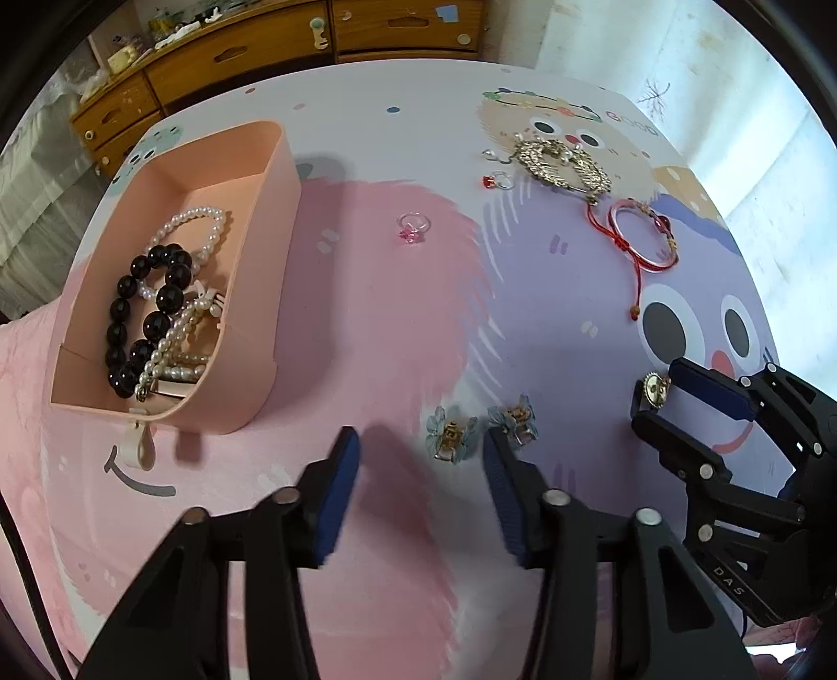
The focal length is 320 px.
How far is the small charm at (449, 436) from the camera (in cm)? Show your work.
True span ~ 1.9 cm
Endpoints: (427, 429), (470, 443)
Span in pixels = sqrt((470 - 427)**2 + (443 - 429)**2) = 45 px
Depth = focal length * true span / span in pixels = 320 * 1.9 / 45 = 13.5 cm
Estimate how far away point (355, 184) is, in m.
0.177
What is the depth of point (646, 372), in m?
0.145
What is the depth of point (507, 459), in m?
0.095
